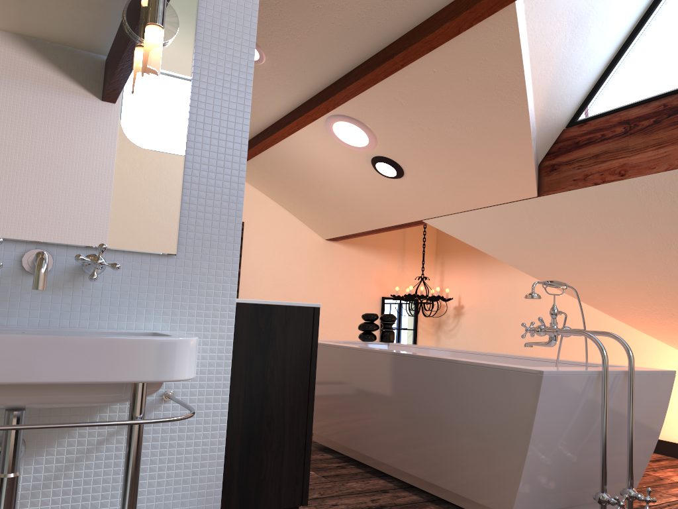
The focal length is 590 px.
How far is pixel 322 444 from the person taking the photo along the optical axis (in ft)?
12.0

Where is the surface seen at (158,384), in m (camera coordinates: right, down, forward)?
(-0.36, 0.21, 1.17)

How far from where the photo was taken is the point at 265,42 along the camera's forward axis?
3.23m

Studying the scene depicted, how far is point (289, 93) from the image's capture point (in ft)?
11.8

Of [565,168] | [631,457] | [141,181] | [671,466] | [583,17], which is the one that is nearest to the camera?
[141,181]

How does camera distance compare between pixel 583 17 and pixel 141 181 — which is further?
pixel 583 17

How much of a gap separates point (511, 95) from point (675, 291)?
1335mm

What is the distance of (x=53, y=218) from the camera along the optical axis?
1.31m

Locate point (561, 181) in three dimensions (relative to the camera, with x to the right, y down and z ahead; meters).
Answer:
(1.22, -0.53, 3.23)

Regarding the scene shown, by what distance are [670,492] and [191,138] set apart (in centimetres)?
297

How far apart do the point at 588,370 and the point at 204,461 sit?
1475mm

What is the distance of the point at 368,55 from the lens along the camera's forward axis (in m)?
2.97

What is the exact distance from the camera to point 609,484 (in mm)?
2463

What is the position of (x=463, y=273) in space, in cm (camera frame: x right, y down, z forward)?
(124, -5, 585)

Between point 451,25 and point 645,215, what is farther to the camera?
point 645,215

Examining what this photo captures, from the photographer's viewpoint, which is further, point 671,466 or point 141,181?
point 671,466

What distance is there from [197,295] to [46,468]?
20.2 inches

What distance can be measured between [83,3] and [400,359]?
2.01 metres

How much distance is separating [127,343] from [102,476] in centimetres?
48

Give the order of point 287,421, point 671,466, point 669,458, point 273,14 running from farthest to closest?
point 669,458 > point 671,466 > point 273,14 > point 287,421

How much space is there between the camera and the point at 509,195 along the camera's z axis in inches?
137

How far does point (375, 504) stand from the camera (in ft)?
8.53

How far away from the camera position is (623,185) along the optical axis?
2906 mm
